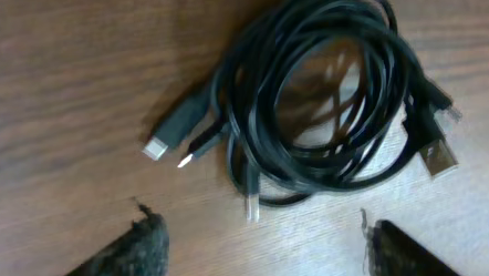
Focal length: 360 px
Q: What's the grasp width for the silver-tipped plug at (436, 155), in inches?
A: Just about 0.5 inches.
